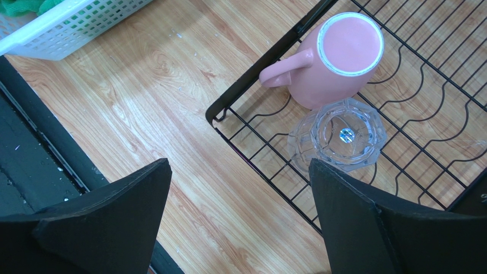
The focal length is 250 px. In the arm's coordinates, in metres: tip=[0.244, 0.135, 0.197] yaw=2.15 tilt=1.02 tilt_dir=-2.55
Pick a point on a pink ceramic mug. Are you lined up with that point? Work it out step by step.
Pink ceramic mug: pixel (328, 69)
Going straight down, the gripper lands at: (242, 167)
Offset right in the picture ≈ 0.075 m
Offset up in the picture ≈ 0.082 m
Picture right, in the arm's axes = (cos(yaw), sin(yaw)) = (cos(2.15), sin(2.15)) = (-0.547, 0.837)
Picture up, in the arm's axes = (-sin(yaw), cos(yaw)) = (-0.837, -0.547)
Move = offset right · picture right + offset up · picture up = 0.075 · (-0.547, 0.837) + 0.082 · (-0.837, -0.547) = (-0.110, 0.018) m
Target = tip + move = (0.244, 0.135) + (-0.110, 0.018) = (0.134, 0.153) m
Distance to move = √((-0.110)² + 0.018²) = 0.111 m
Lined up (within 0.02 m)? 0.111 ≥ 0.02, so no
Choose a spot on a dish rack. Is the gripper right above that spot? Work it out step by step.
Dish rack: pixel (425, 91)
Going straight down, the gripper lands at: (242, 167)
Offset right in the picture ≈ 0.247 m
Offset up in the picture ≈ 0.100 m
Picture right, in the arm's axes = (cos(yaw), sin(yaw)) = (cos(2.15), sin(2.15)) = (-0.547, 0.837)
Picture up, in the arm's axes = (-sin(yaw), cos(yaw)) = (-0.837, -0.547)
Move = offset right · picture right + offset up · picture up = 0.247 · (-0.547, 0.837) + 0.100 · (-0.837, -0.547) = (-0.219, 0.152) m
Target = tip + move = (0.244, 0.135) + (-0.219, 0.152) = (0.025, 0.287) m
Distance to move = √((-0.219)² + 0.152²) = 0.267 m
Lined up (within 0.02 m)? 0.267 ≥ 0.02, so no
